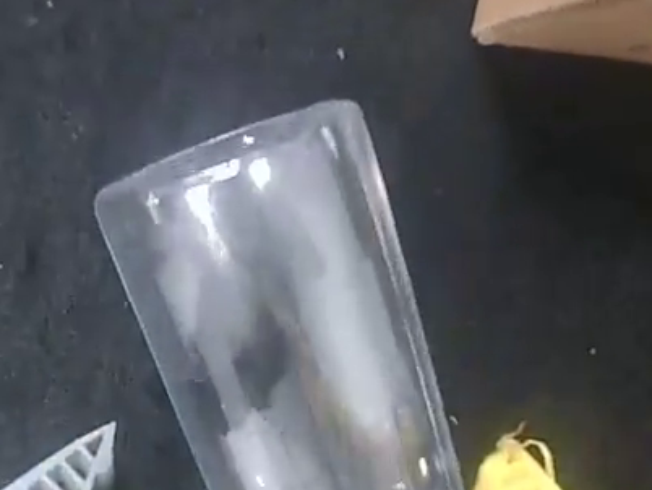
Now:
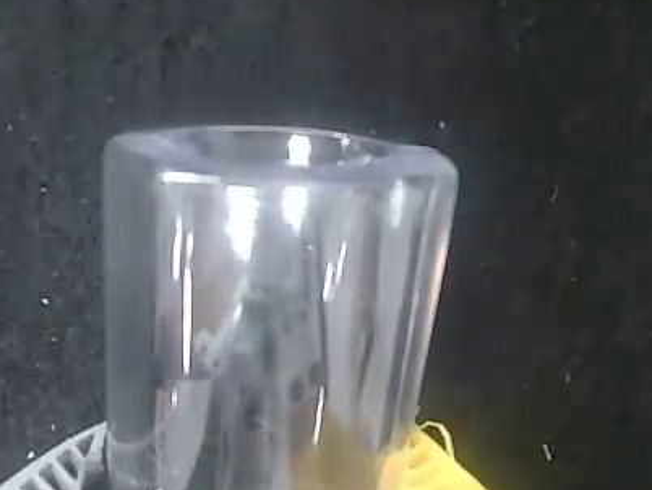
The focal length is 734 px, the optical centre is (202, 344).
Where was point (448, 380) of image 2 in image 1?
out of view
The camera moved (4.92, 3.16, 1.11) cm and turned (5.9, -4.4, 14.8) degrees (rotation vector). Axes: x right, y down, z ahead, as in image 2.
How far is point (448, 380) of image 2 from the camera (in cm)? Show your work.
In image 1: out of view, so can't triangulate
Depth by eye ≈ 13.8 cm
